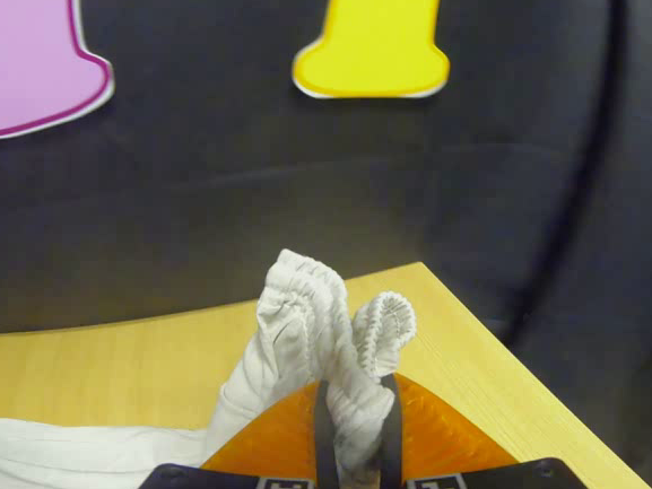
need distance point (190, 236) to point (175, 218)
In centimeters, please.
Going straight from point (190, 236) to point (175, 218) covers 3.6 cm.

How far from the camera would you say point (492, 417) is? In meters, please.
Relative to the camera, point (492, 417) sits at a depth of 0.327 m.

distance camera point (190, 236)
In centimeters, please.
From the lens, point (190, 236) is about 42.4 cm away.

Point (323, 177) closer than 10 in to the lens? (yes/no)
no

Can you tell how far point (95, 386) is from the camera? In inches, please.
Point (95, 386) appears at a camera distance of 14.6 in.

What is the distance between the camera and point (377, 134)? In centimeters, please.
The distance between the lens and point (377, 134) is 39.5 cm.

